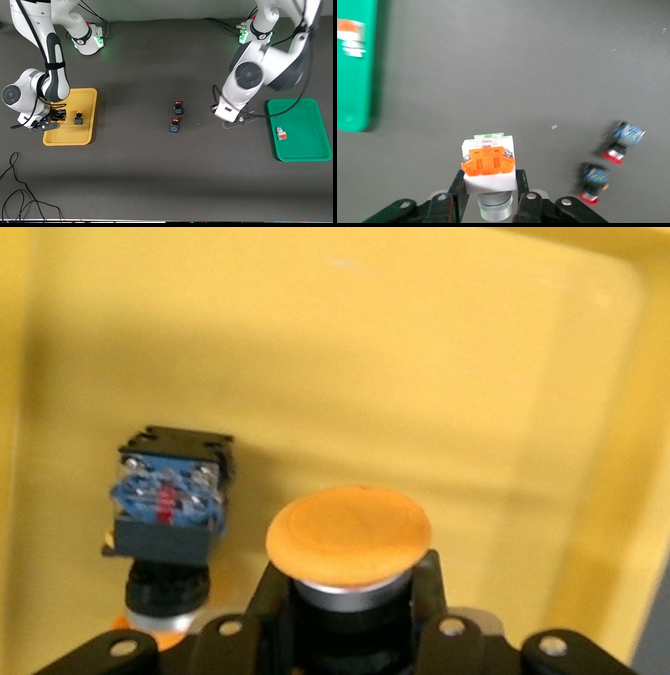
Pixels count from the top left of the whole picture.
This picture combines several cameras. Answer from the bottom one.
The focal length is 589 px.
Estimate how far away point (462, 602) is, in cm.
24.3
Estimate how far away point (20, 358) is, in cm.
20.7
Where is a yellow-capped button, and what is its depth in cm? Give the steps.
Position in the image: (349, 537)
Endpoints: (265, 537), (431, 537)
Apparent size = 431 - 265 = 166 px
Physical size: about 3.9 cm
Distance = focal length * physical size / apparent size = 589 * 3.9 / 166 = 13.8 cm
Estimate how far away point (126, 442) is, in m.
0.219
